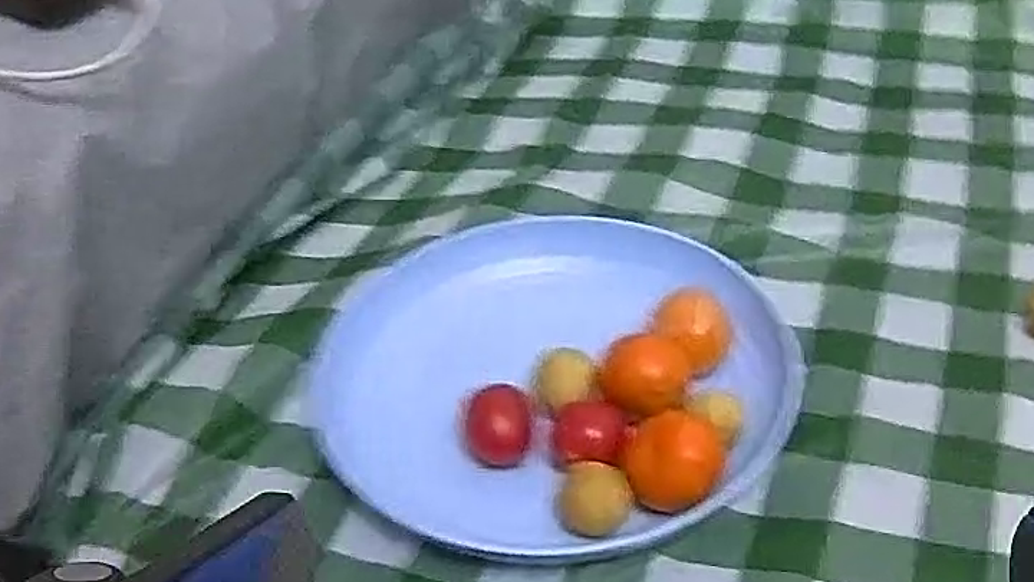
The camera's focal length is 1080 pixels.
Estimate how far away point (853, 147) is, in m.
0.59
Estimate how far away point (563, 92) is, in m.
0.66
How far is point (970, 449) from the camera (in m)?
0.42
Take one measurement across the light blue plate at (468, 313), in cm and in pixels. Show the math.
Physical size ~ 19.7 cm
Edges: (308, 390), (802, 390)
Size in the image = 802 - 308 = 494 px
